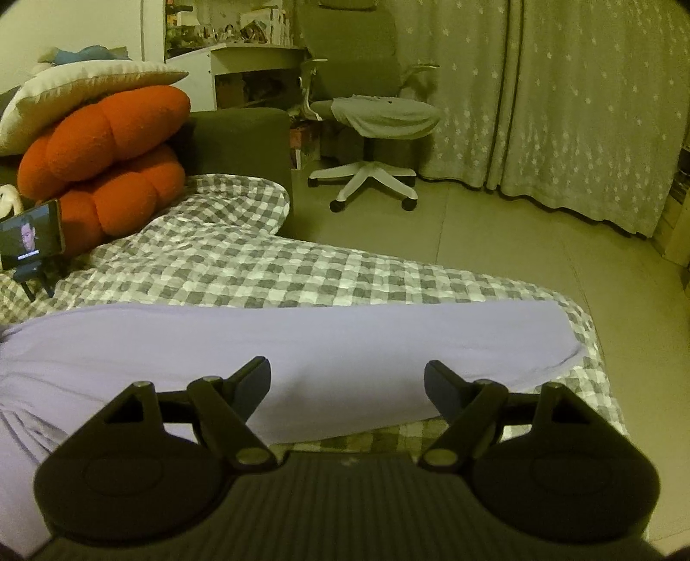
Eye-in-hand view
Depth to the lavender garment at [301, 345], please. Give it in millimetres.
I'd say 262 mm.
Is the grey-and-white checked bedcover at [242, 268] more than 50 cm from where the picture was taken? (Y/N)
N.
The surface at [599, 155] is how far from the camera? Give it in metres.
1.203 m, roughly.
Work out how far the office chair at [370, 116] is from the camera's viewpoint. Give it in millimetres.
The office chair at [370, 116] sits about 1080 mm away.
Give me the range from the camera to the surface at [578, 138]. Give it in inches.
The surface at [578, 138] sits about 47.5 in away.
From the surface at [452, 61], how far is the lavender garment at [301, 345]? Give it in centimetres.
I'd say 166.8 cm.
